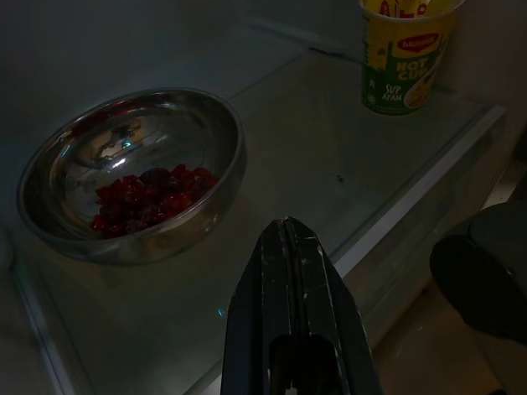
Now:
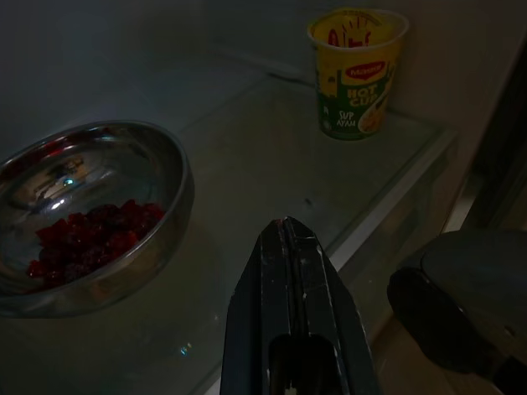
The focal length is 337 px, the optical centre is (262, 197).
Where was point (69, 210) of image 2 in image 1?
[126, 170]
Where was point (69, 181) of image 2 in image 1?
[128, 144]
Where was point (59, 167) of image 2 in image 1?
[121, 128]
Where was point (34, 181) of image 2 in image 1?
[98, 141]
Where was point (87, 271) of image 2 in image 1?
[146, 226]
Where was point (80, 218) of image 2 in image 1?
[134, 180]
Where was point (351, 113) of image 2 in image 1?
[398, 87]
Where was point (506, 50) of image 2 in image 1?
out of view
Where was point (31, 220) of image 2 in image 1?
[92, 178]
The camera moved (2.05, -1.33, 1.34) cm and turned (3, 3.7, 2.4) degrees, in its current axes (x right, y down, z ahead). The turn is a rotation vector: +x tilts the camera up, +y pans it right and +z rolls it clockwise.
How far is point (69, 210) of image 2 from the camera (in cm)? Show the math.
Match in image 1: (126, 170)
Lens distortion: small
Without the rotation = (126, 170) rotated by (-3, -3.7, -2.4) degrees = (100, 194)
Parallax in x = 100 − 69 = 31 px
Pixels from centre = 100 − 262 = -162 px
Depth = (focal length × move right − pixels from centre × move ahead) ÷ parallax = (337 × 2.05 − (-162) × 1.34) ÷ 31 = (690.85 − (-217.08)) ÷ 31 = 907.93 ÷ 31 = 29.3 cm
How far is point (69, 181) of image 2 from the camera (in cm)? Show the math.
Match in image 1: (128, 144)
Lens distortion: small
Without the rotation = (128, 144) rotated by (-3, -3.7, -2.4) degrees = (101, 167)
Parallax in x = 101 − 69 = 32 px
Pixels from centre = 101 − 262 = -161 px
Depth = (focal length × move right − pixels from centre × move ahead) ÷ parallax = (337 × 2.05 − (-161) × 1.34) ÷ 32 = (690.85 − (-215.74)) ÷ 32 = 906.59 ÷ 32 = 28.3 cm
